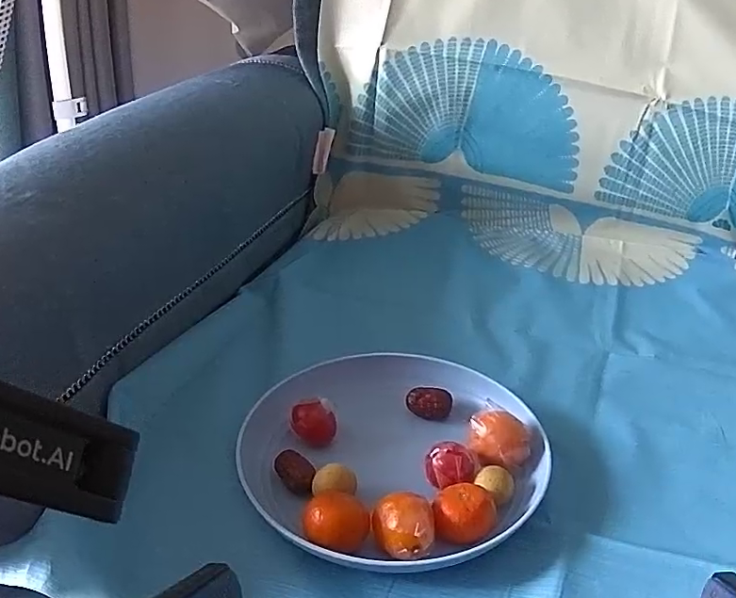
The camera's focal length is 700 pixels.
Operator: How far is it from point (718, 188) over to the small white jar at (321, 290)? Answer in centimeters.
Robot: Not in this picture
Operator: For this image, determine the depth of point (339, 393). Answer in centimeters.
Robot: 49.9 centimetres
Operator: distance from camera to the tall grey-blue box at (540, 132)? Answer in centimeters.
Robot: Not visible
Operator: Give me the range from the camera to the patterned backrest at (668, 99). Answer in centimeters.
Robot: 69.2 centimetres
